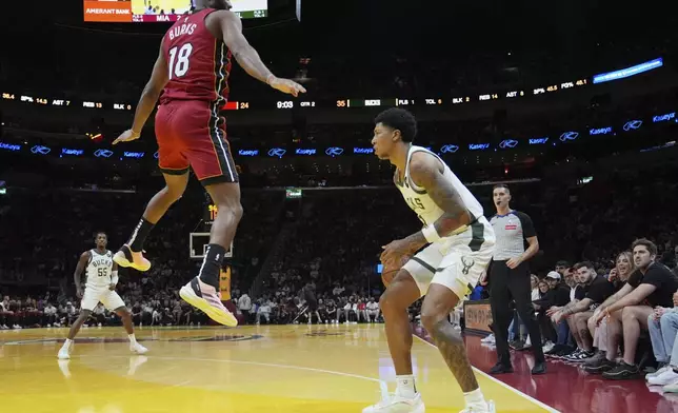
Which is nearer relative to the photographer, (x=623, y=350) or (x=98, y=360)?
(x=623, y=350)

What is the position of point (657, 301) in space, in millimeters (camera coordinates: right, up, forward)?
(3026, -905, 5938)

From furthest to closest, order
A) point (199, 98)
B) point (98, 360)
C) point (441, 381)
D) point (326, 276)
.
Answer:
point (326, 276) > point (98, 360) > point (441, 381) > point (199, 98)

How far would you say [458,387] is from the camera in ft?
18.5

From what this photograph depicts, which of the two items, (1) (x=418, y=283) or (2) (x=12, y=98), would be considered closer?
(1) (x=418, y=283)

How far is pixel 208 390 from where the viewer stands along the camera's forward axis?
18.0 ft

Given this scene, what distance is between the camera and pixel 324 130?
35.7 meters

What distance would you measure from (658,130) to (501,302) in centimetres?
2364

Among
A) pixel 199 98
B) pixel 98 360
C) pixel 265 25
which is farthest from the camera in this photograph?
pixel 265 25

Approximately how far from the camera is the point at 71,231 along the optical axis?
99.6 feet

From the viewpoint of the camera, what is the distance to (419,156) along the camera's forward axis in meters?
3.99

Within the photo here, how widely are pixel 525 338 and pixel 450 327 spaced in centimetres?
692

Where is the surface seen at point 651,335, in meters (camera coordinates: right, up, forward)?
(2.89, -1.19, 5.78)

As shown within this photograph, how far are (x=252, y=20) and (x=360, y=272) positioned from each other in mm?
13574

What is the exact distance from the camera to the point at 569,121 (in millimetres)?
31359

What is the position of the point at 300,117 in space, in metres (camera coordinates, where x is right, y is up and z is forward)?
(-2.21, 5.12, 35.97)

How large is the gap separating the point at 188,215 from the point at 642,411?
30.2m

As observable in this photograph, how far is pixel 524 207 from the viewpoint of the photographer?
3134 centimetres

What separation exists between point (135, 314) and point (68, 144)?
15.1m

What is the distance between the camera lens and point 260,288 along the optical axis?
28.2 metres

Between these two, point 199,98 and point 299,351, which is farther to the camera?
point 299,351

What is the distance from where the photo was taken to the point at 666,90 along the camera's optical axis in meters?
28.2

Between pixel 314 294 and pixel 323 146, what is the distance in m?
12.1
